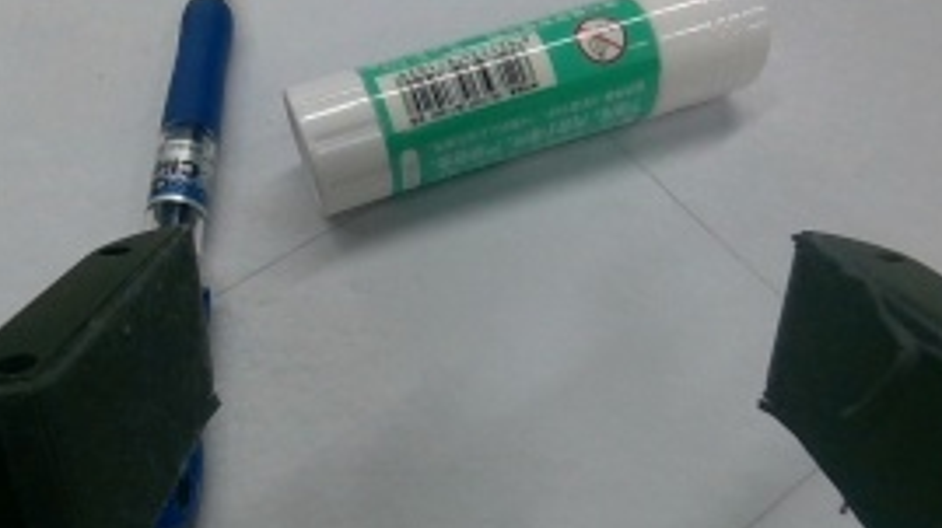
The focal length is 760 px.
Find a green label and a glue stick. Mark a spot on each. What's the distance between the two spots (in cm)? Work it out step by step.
Green label: at (516, 92), depth ≈ 14.3 cm
Glue stick: at (453, 110), depth ≈ 14.1 cm
Offset in the image plane ≈ 1.3 cm
Depth offset = 14.3 - 14.1 = 0.2 cm
Total distance = sqrt(offset in the image plane^2 + depth offset^2) = sqrt(1.3^2 + 0.2^2) = 1.3 cm
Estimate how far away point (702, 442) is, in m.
0.13
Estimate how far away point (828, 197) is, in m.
0.16
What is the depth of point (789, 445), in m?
0.13
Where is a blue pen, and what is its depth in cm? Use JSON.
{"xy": [197, 85], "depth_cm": 16.0}
